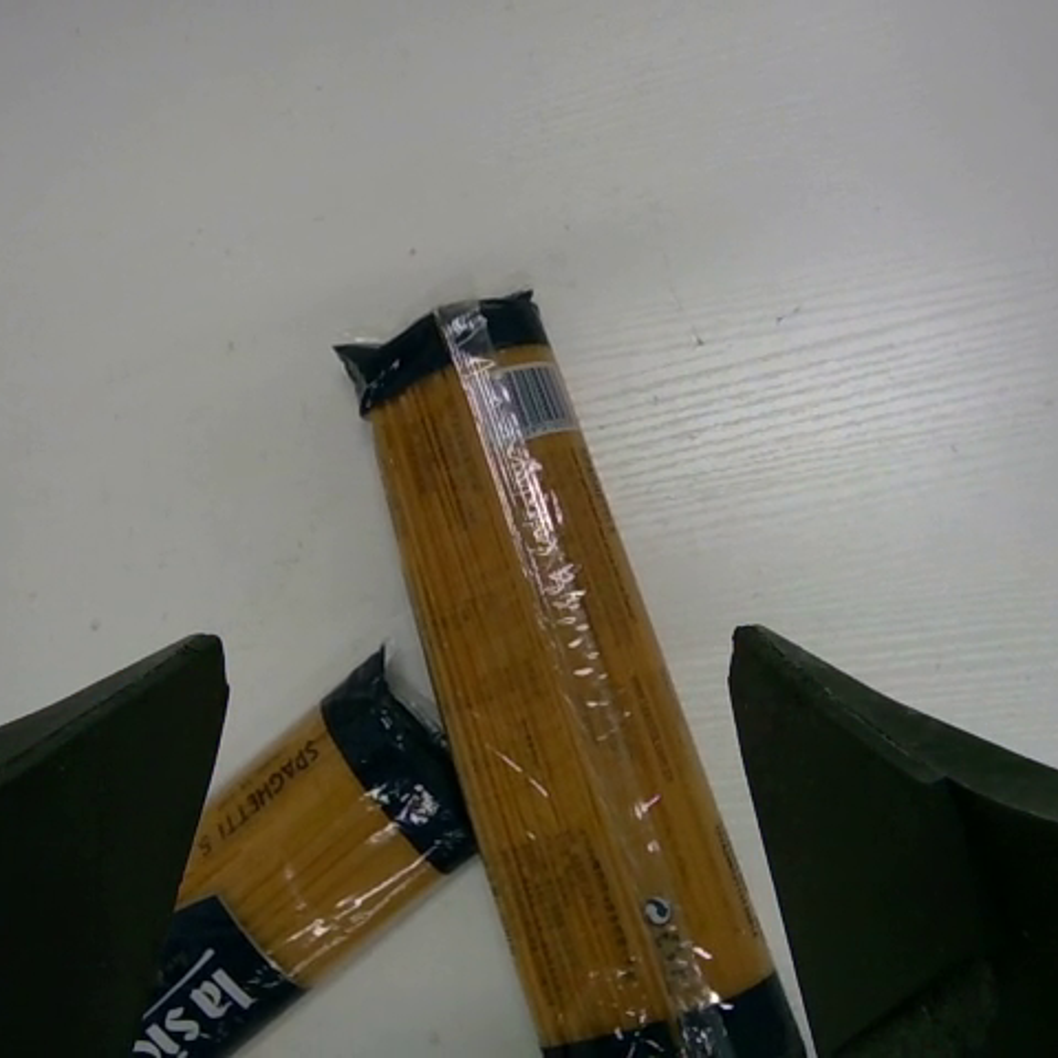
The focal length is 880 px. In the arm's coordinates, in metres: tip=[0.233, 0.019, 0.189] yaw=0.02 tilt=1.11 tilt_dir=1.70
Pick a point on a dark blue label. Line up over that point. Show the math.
Dark blue label: at (221, 990)
Going straight down, the gripper lands at: (588, 689)
Gap right in the picture ≈ -0.129 m
Gap up in the picture ≈ -0.098 m
Picture right, in the arm's axes = (cos(yaw), sin(yaw)) = (cos(0.02), sin(0.02)) = (1.000, 0.020)
Picture up, in the arm's axes = (-sin(yaw), cos(yaw)) = (-0.020, 1.000)
Move = gap right · picture right + gap up · picture up = -0.129 · (1.000, 0.020) + (-0.098) · (-0.020, 1.000) = (-0.127, -0.101) m
Goal = tip + move = (0.233, 0.019) + (-0.127, -0.101) = (0.106, -0.082) m
Length of the move = √((-0.127)² + (-0.101)²) = 0.162 m
Lined up before the move (within 0.02 m)? 0.162 ≥ 0.02, so no
